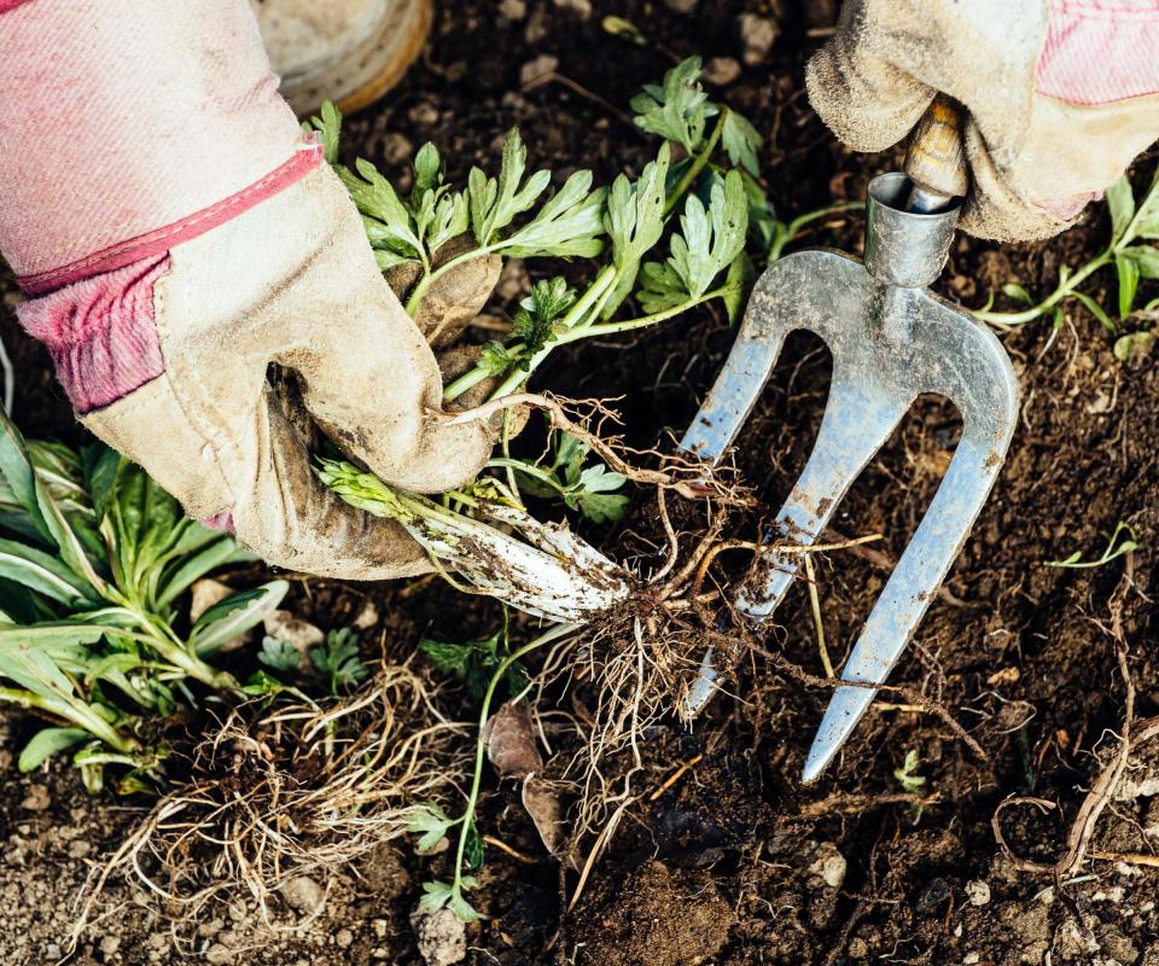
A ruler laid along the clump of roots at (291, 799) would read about 12.5 cm.
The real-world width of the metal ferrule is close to 2.6 cm.
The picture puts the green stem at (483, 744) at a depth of 49.1 cm.
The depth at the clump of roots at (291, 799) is 49.0 cm.
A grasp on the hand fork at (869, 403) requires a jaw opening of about 7.9 cm.
